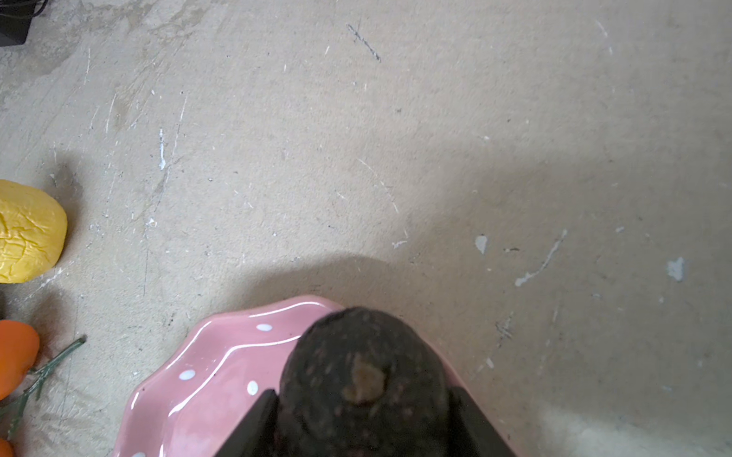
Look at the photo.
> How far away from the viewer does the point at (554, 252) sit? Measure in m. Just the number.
0.134
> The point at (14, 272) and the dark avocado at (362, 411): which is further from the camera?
point at (14, 272)
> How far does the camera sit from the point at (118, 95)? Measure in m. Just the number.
0.214
